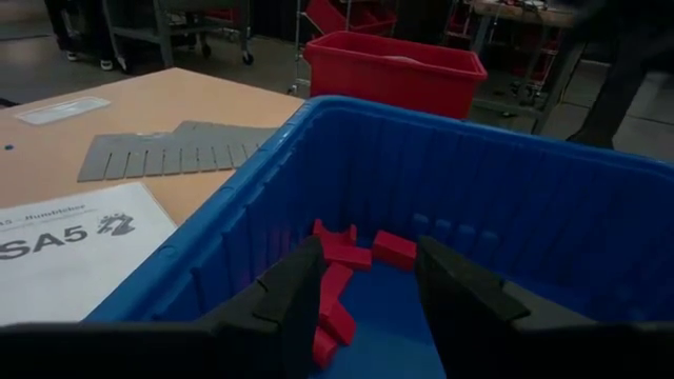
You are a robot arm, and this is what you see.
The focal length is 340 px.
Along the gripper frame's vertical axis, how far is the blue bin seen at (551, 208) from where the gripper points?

80 mm down

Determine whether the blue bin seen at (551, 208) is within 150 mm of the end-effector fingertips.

No

